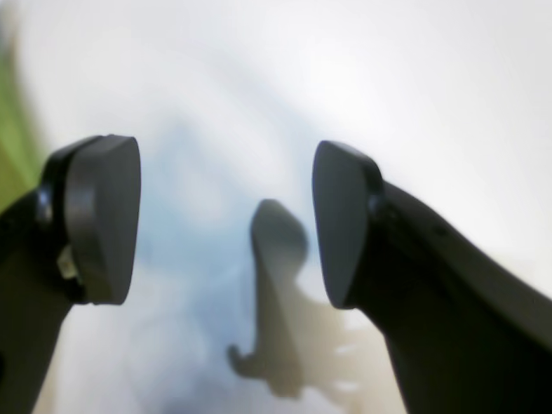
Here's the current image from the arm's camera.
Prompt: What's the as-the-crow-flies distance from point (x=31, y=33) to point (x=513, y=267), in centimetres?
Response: 30

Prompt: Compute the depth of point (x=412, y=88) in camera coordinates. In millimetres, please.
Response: 186

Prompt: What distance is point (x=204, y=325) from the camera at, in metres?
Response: 0.22

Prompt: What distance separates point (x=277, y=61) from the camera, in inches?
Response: 8

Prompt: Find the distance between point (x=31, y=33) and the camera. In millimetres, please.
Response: 233

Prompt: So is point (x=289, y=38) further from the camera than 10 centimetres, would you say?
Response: yep

